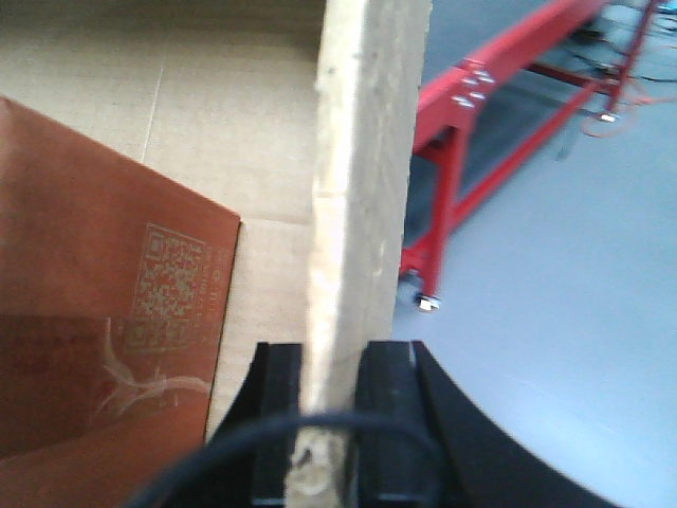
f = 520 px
1. Give me the depth of the surface at (535,356). Give it in mm. A rough figure will do. Tell me briefly.
I'd estimate 1098 millimeters.
2. which of the surface at (590,322) and the surface at (29,95) does the camera see from farther away
Tell me briefly.
The surface at (590,322) is the farther one.
3. Which has the lower depth value, the surface at (588,336) or the surface at (454,389)? Tell me briefly.
It looks like the surface at (454,389) is nearer.
4. How far back from the lens is the surface at (271,294), in mm? A rough figure will do. Tell me briefly.
That's 280 millimeters.
5. What's the distance to the surface at (230,318) from the camera position, in mm? A rough figure will do. Tell me briefly.
The surface at (230,318) sits about 280 millimeters away.
6. How far off is the surface at (590,322) from the surface at (454,389), in mm? A rough figure will do. Tell me briefly.
Around 1146 millimeters, point to point.
7. Measure the surface at (230,318) to the surface at (535,356), straight line. Give it in mm. A rough figure will do. Tell me briefly.
964 millimeters or so.
